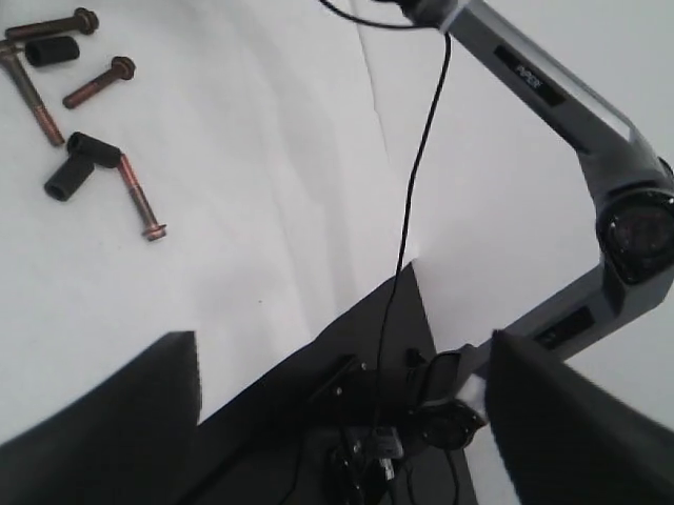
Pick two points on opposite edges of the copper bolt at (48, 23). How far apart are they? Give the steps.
Actual span: about 6.7 cm
Endpoints: (8, 28), (97, 19)
Apparent span = sqrt((97 - 8)^2 + (28 - 19)^2) = 89 px
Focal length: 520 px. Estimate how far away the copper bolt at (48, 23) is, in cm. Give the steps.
Depth = focal length * actual span / apparent span = 520 * 6.7 / 89 = 39.1 cm
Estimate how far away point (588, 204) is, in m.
0.742
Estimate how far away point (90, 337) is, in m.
0.363
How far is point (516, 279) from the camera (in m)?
0.810
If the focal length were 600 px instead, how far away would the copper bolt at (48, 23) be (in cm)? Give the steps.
Depth = focal length * actual span / apparent span = 600 * 6.7 / 89 = 45.2 cm
